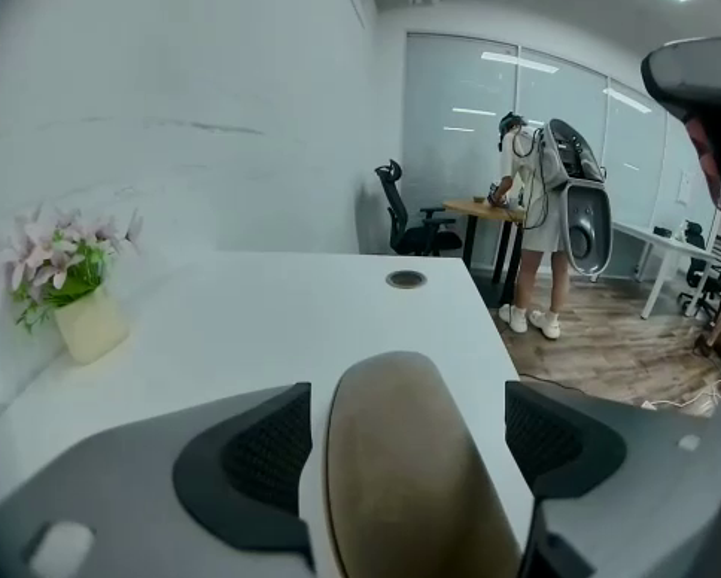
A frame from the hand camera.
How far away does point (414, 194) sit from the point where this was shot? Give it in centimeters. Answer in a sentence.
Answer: Point (414, 194) appears at a camera distance of 194.0 centimeters.
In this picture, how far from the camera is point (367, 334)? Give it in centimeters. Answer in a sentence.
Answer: The distance between the lens and point (367, 334) is 24.6 centimeters.
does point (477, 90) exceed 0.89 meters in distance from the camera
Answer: yes
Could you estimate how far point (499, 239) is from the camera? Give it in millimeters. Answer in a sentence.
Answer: From where the picture was taken, point (499, 239) is about 1873 millimeters away.
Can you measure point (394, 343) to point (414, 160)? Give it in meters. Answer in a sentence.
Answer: From point (394, 343) to point (414, 160) it is 2.026 meters.
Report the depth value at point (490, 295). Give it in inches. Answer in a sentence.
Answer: Point (490, 295) has a depth from the camera of 64.4 inches.
